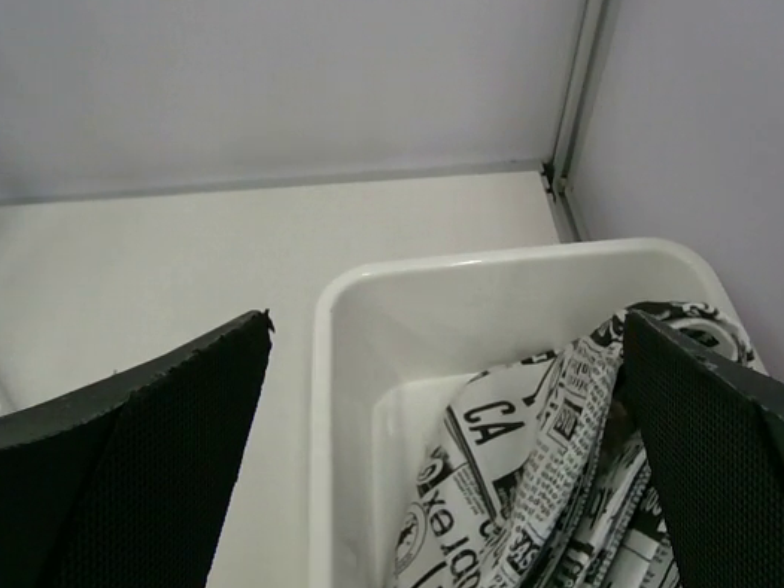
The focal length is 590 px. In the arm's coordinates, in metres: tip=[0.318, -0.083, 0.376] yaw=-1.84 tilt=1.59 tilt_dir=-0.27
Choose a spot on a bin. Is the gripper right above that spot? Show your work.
Bin: pixel (339, 311)
Where the gripper would land: (437, 570)
Gap right in the image ≈ -0.069 m
Gap up in the image ≈ 0.141 m
Image right, in the arm's axes = (cos(yaw), sin(yaw)) = (cos(-1.84), sin(-1.84)) = (-0.266, -0.964)
Image up, in the arm's axes = (-sin(yaw), cos(yaw)) = (0.964, -0.266)
Move = gap right · image right + gap up · image up = -0.069 · (-0.266, -0.964) + 0.141 · (0.964, -0.266) = (0.154, 0.029) m
Goal = tip + move = (0.318, -0.083) + (0.154, 0.029) = (0.472, -0.054) m
Length of the move = √(0.154² + 0.029²) = 0.157 m
Lined up (within 0.02 m)? 0.157 ≥ 0.02, so no
